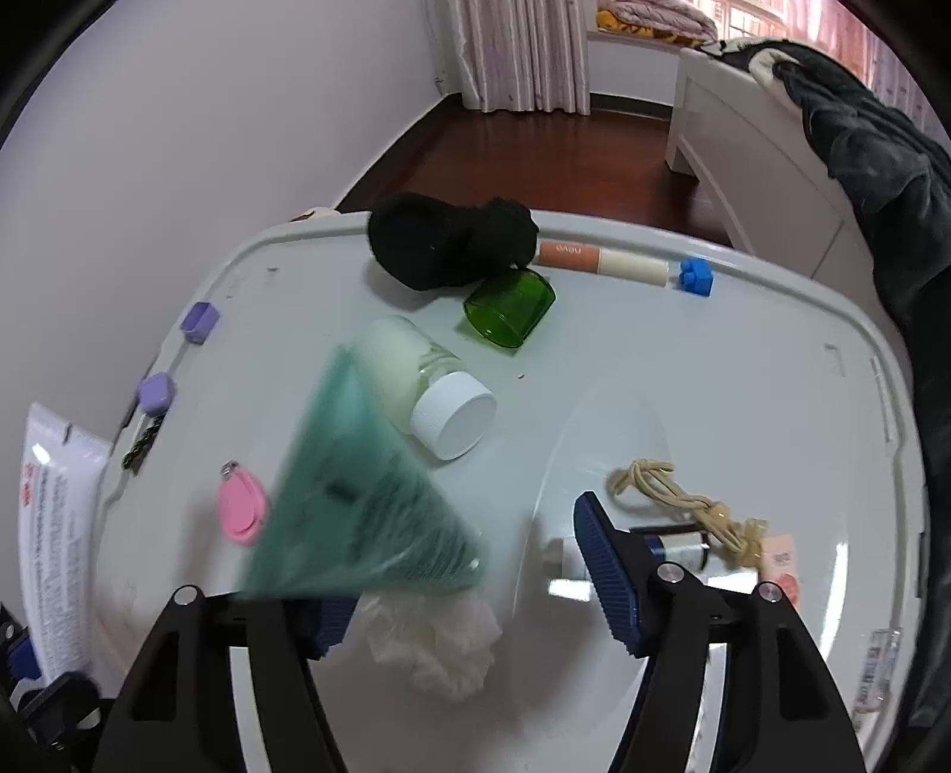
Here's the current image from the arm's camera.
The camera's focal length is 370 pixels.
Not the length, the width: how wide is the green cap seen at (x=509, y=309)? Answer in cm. 3.8cm
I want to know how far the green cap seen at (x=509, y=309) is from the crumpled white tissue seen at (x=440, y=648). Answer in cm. 16.5cm
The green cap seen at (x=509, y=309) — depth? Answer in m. 0.185m
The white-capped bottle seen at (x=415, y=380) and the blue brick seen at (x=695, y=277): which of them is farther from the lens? the blue brick
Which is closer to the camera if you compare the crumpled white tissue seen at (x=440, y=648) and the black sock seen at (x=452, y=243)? the crumpled white tissue
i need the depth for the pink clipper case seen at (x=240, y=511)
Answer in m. 0.165m
